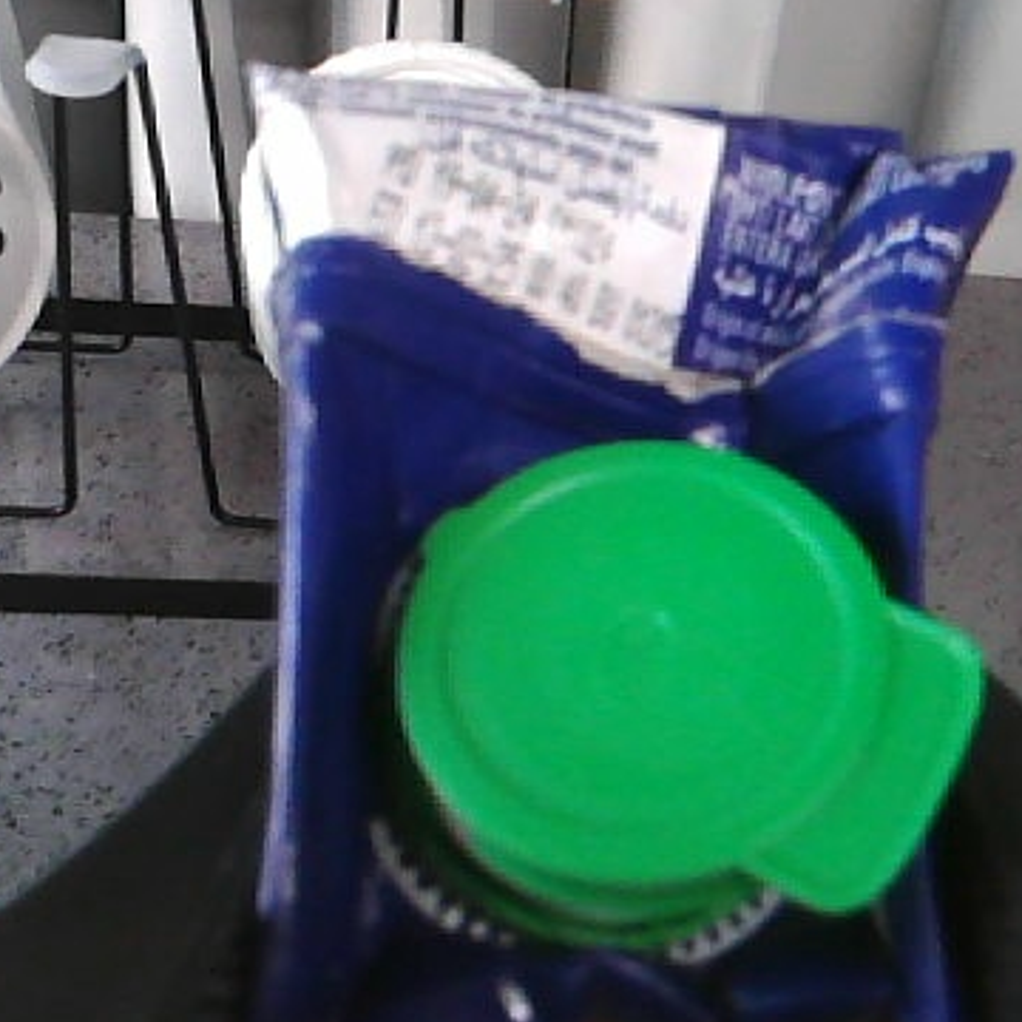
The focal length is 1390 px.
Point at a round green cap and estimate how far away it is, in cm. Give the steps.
Pixel: (671, 699)
Edges: (398, 684), (980, 684)
Apparent span = 980 - 398 = 582 px
Physical span: about 3.3 cm
Distance = focal length * physical span / apparent span = 1390 * 3.3 / 582 = 7.9 cm
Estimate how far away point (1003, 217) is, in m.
0.571
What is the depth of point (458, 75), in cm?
28.9
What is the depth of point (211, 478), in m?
0.409
